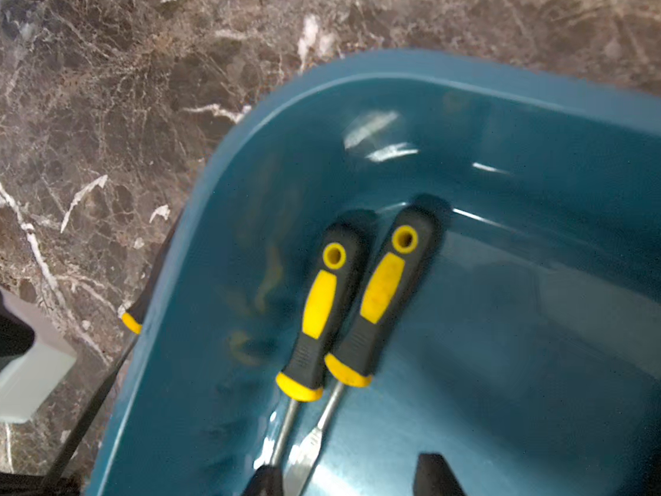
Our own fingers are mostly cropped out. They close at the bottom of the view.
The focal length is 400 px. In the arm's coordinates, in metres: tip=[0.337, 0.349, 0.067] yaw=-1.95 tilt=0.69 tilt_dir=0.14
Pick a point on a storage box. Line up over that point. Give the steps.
Storage box: pixel (571, 109)
Spot straight below the gripper: (389, 434)
Error right in the picture ≈ 0.052 m
Error up in the picture ≈ 0.076 m
Picture right, in the arm's axes = (cos(yaw), sin(yaw)) = (cos(-1.95), sin(-1.95)) = (-0.370, -0.929)
Picture up, in the arm's axes = (-sin(yaw), cos(yaw)) = (0.929, -0.370)
Move = error right · picture right + error up · picture up = 0.052 · (-0.370, -0.929) + 0.076 · (0.929, -0.370) = (0.051, -0.076) m
Target = tip + move = (0.337, 0.349) + (0.051, -0.076) = (0.388, 0.273) m
Distance to move = √(0.051² + (-0.076)²) = 0.092 m
Lined up already (within 0.02 m)? 0.092 ≥ 0.02, so no
